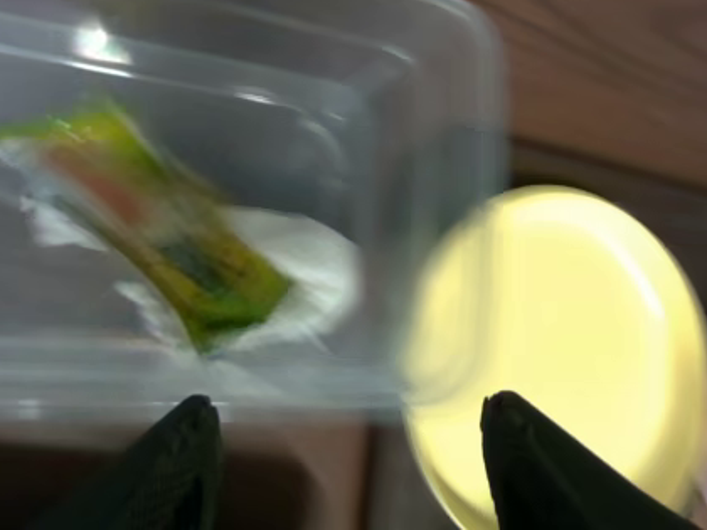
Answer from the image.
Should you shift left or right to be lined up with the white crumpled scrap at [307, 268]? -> left
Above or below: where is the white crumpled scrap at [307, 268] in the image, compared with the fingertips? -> above
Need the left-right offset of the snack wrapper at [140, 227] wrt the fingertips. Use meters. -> left: 0.073 m
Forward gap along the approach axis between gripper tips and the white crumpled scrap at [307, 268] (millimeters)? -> 116 mm
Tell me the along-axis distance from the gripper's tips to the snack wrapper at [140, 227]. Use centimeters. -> 10.4 cm
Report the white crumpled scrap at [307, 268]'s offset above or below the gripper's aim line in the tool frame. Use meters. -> down: 0.037 m
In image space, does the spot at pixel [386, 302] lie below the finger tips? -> no
